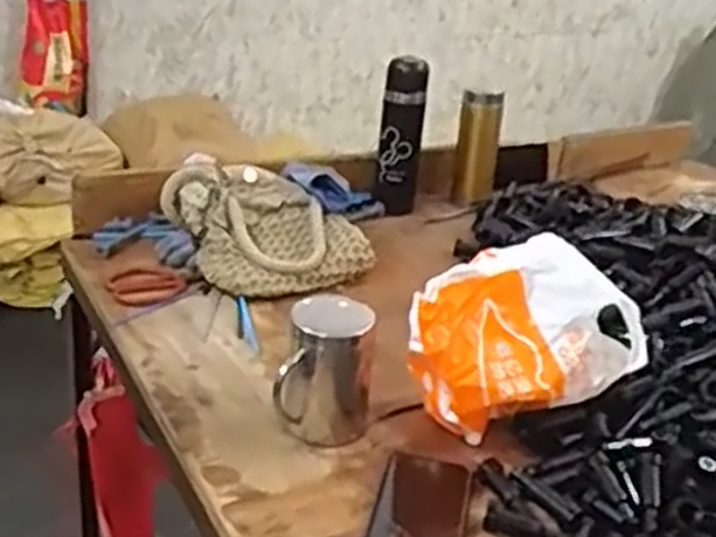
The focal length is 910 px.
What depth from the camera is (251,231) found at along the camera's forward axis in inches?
45.80

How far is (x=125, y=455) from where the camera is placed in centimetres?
123.7

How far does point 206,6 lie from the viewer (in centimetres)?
257.5

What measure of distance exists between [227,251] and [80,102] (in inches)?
66.93

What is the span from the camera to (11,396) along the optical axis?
6.464 ft

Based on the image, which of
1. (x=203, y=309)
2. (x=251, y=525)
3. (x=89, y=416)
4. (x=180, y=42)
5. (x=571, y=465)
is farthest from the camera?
(x=180, y=42)

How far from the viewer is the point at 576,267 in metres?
0.852

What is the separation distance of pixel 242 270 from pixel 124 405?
28.9 centimetres

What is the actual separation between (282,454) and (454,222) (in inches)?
23.93

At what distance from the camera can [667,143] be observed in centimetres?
161.8

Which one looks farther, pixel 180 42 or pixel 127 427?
pixel 180 42

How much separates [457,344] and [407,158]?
0.563 m

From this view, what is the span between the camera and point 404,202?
4.451 feet

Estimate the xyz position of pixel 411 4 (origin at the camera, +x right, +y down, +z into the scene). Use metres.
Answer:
(0.165, -0.826, 2.833)

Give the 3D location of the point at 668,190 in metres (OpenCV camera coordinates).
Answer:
(0.503, -0.128, 1.540)

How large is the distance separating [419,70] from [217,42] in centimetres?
153.3

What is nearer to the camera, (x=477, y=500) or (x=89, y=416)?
(x=477, y=500)

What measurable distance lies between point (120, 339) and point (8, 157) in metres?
1.415

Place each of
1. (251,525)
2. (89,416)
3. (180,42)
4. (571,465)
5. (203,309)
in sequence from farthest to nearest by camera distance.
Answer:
(180,42) > (89,416) > (203,309) > (571,465) > (251,525)

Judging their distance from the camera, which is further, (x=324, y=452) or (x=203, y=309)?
(x=203, y=309)

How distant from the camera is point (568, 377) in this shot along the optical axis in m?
0.826

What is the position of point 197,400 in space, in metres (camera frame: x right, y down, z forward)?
(-0.158, 0.130, 0.885)

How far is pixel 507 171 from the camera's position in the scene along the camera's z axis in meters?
1.580
